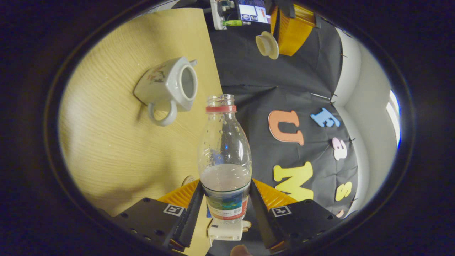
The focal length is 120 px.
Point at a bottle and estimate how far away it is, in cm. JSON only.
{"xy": [223, 151], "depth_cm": 10.3}
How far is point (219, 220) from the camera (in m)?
0.129
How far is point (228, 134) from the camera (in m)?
0.104
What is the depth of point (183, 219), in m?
0.060
